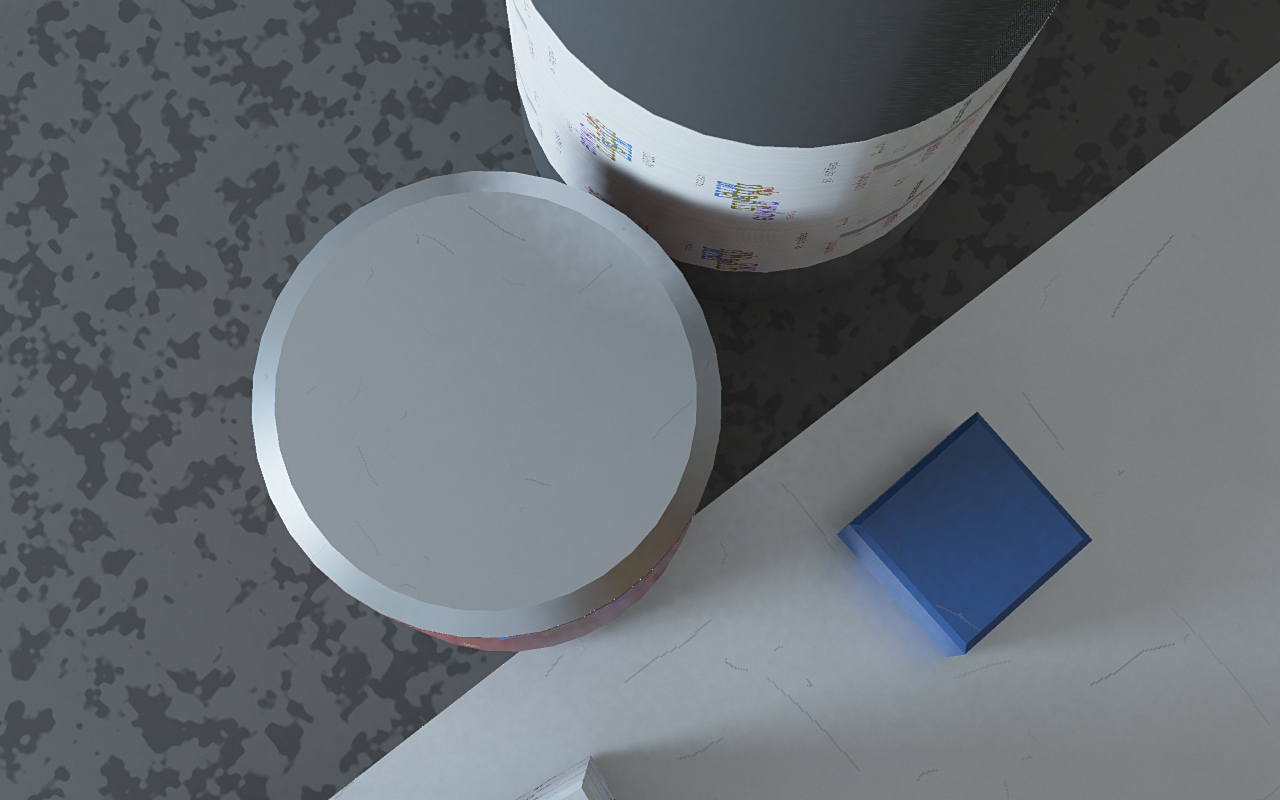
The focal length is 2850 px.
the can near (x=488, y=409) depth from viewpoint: 445 mm.
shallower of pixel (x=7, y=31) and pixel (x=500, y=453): Pixel (x=500, y=453).
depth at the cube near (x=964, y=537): 522 mm.
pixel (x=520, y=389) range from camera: 446 mm.
